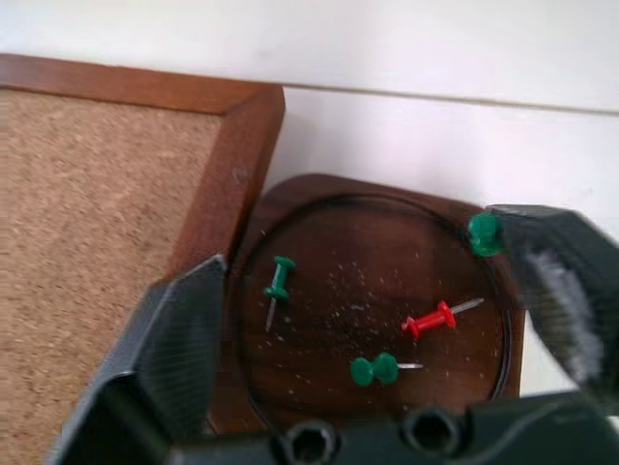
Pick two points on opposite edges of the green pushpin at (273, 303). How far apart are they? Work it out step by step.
True span: about 2.5 cm
Edge pixels: (267, 331), (284, 257)
Span in pixels = sqrt((284 - 267)^2 + (331 - 257)^2) = 76 px
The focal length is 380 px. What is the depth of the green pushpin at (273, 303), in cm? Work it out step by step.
Distance from the camera = focal length * true span / span in pixels = 380 * 2.5 / 76 = 12.5 cm
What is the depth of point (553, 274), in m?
0.07
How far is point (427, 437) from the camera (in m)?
0.05
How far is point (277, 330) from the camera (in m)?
0.12
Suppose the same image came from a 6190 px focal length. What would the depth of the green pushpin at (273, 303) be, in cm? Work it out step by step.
Distance from the camera = focal length * true span / span in pixels = 6190 * 2.5 / 76 = 203.6 cm
